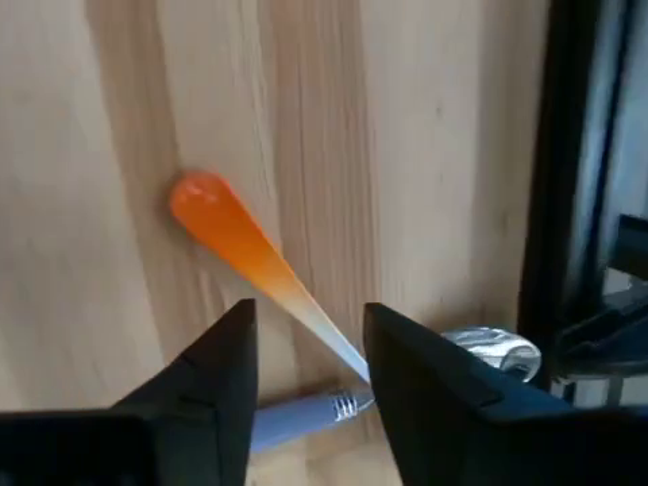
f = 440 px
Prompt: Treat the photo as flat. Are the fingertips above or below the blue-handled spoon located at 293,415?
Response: above

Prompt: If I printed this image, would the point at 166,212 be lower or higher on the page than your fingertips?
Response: higher

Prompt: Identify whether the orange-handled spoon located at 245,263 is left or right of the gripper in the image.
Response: left

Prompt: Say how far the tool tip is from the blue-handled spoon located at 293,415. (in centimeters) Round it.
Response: 6

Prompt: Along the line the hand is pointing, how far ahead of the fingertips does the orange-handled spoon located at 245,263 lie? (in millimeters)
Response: 28

